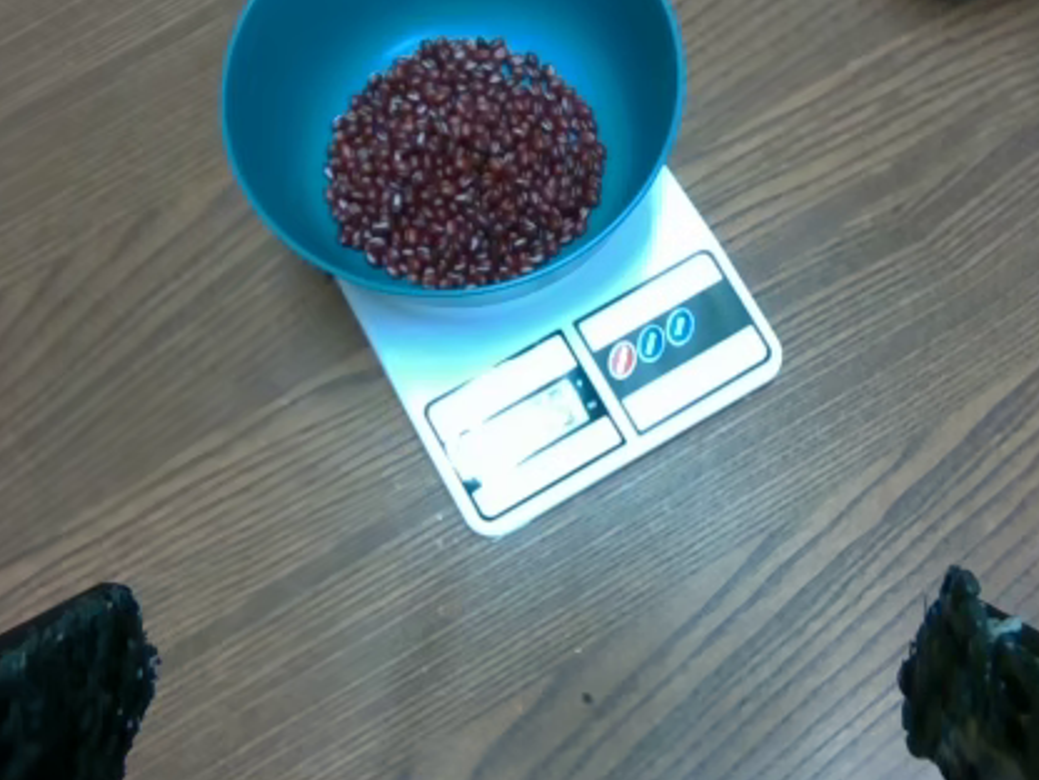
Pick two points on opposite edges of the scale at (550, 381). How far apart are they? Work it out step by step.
True span: about 15.2 cm
Opposite edges: (409, 417), (717, 241)
Span in pixels = sqrt((717 - 409)^2 + (417 - 241)^2) = 355 px
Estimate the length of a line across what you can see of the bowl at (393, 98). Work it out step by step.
True span: about 16.5 cm
Opposite edges: (223, 98), (683, 98)
Span in pixels = 683 - 223 = 460 px
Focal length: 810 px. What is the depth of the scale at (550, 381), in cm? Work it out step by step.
Distance = focal length * true span / span in pixels = 810 * 15.2 / 355 = 34.7 cm
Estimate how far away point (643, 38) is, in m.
0.310
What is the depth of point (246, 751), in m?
0.326
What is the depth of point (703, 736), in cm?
32.0
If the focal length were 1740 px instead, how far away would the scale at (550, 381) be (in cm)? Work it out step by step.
Distance = focal length * true span / span in pixels = 1740 * 15.2 / 355 = 74.5 cm
